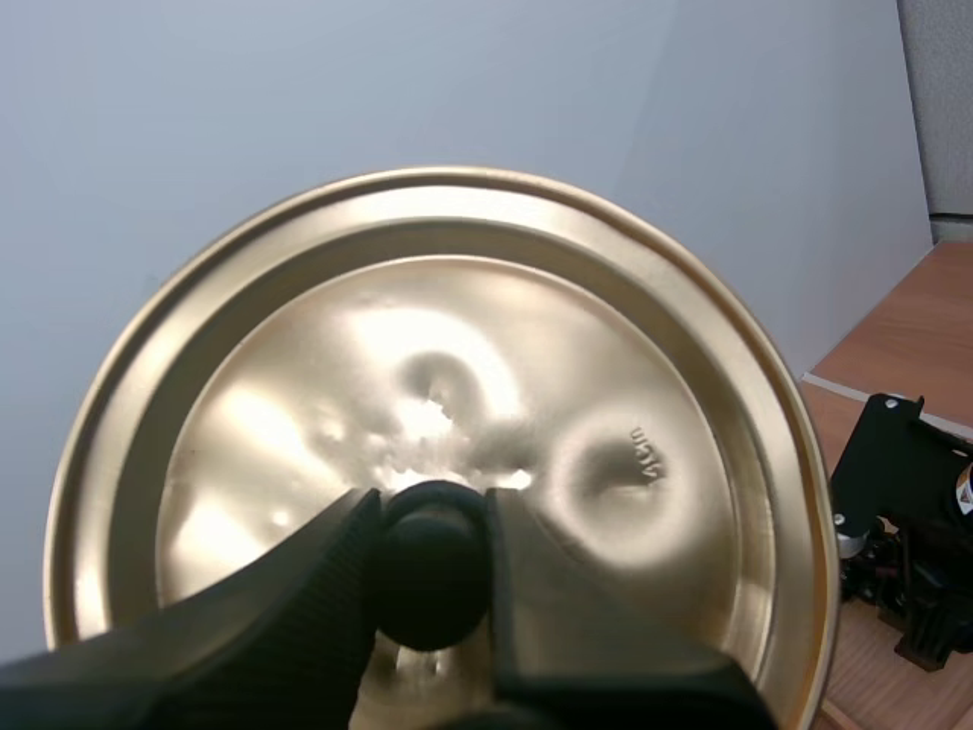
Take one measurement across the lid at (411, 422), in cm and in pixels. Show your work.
True size ~ 17.4 cm
Opposite edges: (92, 388), (822, 468)
Apparent size = sqrt((822 - 92)**2 + (468 - 388)**2) = 734 px
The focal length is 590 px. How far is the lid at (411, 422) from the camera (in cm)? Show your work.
Distance = focal length * true size / apparent size = 590 * 17.4 / 734 = 14.0 cm
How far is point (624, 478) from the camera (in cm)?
14.6
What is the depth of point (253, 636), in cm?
6.4
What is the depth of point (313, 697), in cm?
8.1
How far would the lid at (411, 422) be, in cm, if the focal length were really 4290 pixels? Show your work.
Distance = focal length * true size / apparent size = 4290 * 17.4 / 734 = 101.7 cm
